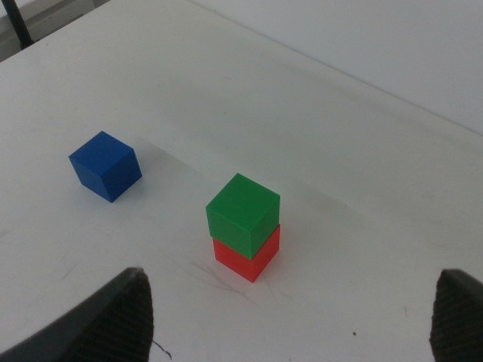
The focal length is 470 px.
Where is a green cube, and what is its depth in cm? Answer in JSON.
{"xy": [243, 209], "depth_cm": 42.4}
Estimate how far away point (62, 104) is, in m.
0.647
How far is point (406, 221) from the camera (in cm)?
54.1
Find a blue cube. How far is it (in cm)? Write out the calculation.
Pixel: (104, 166)
Endpoints: (87, 143), (127, 189)
Size in the image = √((127 - 87)² + (189 - 143)²) = 61 px
Physical size ≈ 6.8 cm
Depth = focal length · physical size / size in the image = 470 · 6.8 / 61 = 52.4 cm
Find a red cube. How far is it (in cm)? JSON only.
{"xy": [250, 267], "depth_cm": 46.4}
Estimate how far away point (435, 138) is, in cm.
62.9
